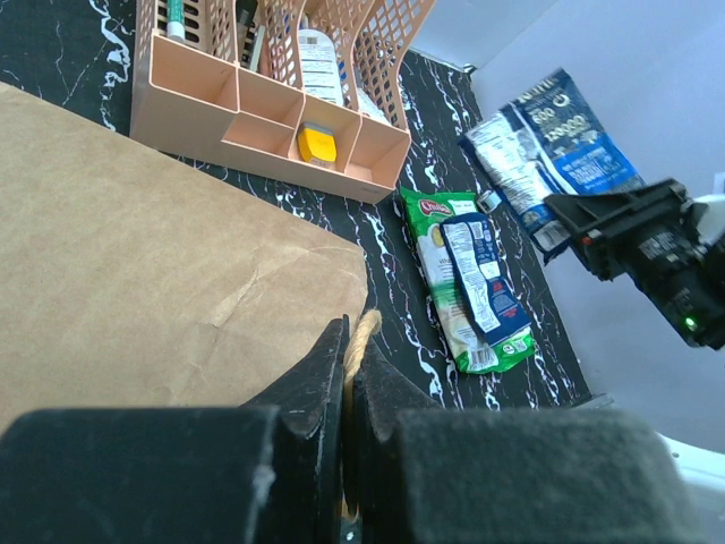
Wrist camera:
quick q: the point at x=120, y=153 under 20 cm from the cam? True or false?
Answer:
False
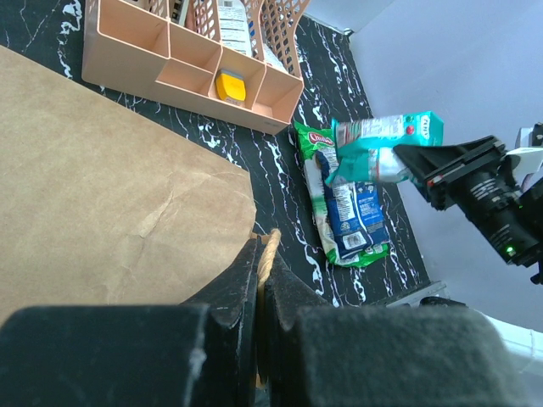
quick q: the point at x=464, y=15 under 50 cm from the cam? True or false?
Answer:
False
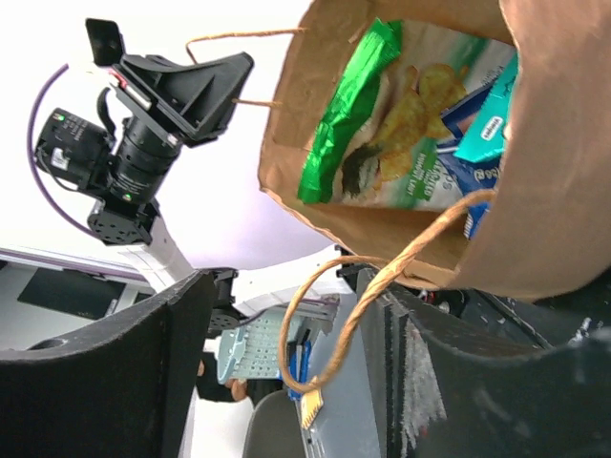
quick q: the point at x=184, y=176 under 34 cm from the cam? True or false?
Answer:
False
